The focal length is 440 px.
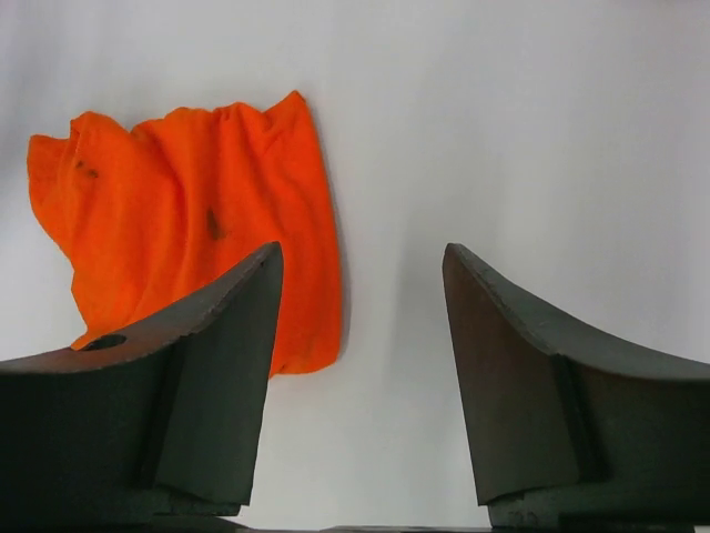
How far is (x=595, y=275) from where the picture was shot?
0.813 feet

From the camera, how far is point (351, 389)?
274 millimetres

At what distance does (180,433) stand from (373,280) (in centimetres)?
22.4

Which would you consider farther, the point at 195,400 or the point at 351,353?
the point at 351,353

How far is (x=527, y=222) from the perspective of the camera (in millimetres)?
271

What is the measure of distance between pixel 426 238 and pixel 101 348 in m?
0.241

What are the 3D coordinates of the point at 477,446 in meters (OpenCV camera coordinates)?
(0.034, 0.051, 0.108)

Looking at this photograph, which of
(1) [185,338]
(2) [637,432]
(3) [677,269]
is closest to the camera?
(2) [637,432]

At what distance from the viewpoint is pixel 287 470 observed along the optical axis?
0.268m

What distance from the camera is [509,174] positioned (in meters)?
0.284

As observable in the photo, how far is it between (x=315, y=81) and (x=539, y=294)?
9.32 inches

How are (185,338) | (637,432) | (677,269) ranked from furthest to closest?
(677,269)
(185,338)
(637,432)

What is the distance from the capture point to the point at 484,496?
104 millimetres

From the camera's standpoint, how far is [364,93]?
32.0 centimetres

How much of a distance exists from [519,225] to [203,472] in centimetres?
24.7

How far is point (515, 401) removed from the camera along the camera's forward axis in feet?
0.277

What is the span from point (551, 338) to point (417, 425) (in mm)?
199

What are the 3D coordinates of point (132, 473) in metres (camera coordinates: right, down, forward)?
(-0.034, 0.033, 0.061)

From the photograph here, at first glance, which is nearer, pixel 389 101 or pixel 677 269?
pixel 677 269

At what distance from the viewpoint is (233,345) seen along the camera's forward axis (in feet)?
0.319

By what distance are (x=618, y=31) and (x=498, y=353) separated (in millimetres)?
290

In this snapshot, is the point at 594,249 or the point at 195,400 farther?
the point at 594,249

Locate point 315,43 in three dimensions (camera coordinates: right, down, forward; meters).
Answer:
(-0.032, -0.181, 0.339)
